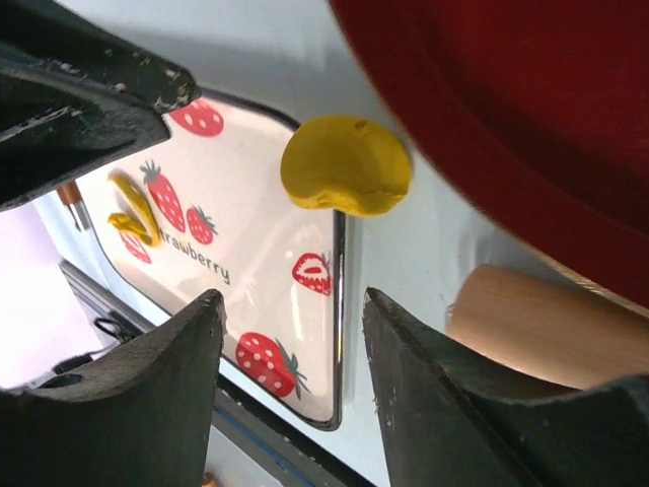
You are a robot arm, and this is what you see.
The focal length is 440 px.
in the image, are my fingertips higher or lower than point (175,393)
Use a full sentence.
In the image, the fingertips appear higher than point (175,393).
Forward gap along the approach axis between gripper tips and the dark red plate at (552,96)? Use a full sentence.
Moving straight along its axis, the tool tip reaches the level of the dark red plate at (552,96) after 4.1 centimetres.
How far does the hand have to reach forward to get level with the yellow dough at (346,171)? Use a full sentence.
Depth-wise, along the approach, the yellow dough at (346,171) lies in front of the fingers by 6.0 centimetres.
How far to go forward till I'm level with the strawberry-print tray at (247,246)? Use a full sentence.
Depth-wise, along the approach, the strawberry-print tray at (247,246) lies in front of the fingers by 11.7 centimetres.
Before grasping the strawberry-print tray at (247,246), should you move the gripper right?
No.
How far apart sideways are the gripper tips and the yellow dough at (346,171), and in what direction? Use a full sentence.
The horizontal offset in the image from the tool tip to the yellow dough at (346,171) is 2.2 centimetres right.
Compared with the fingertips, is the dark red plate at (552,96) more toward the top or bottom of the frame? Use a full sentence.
The dark red plate at (552,96) is closer to the top edge than the fingertips.
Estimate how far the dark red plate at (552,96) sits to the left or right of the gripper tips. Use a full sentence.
The off-center distance of the dark red plate at (552,96) from the gripper centerline is 8.1 centimetres right.
